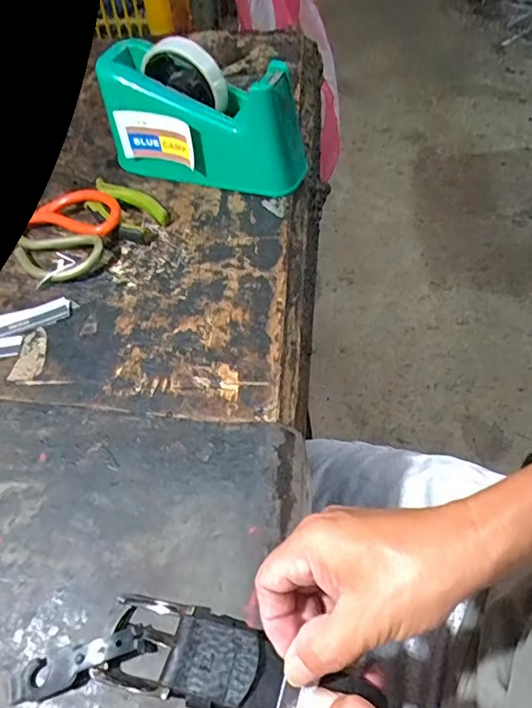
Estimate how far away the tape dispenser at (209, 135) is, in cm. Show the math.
Edge pixels: (103, 102), (301, 133)
Physical span ≈ 19.4 cm
Span in pixels = √((301 - 103)² + (133 - 102)²) = 200 px
Focal length ≈ 510 px
Depth = focal length · physical span / span in pixels = 510 · 19.4 / 200 = 49.5 cm
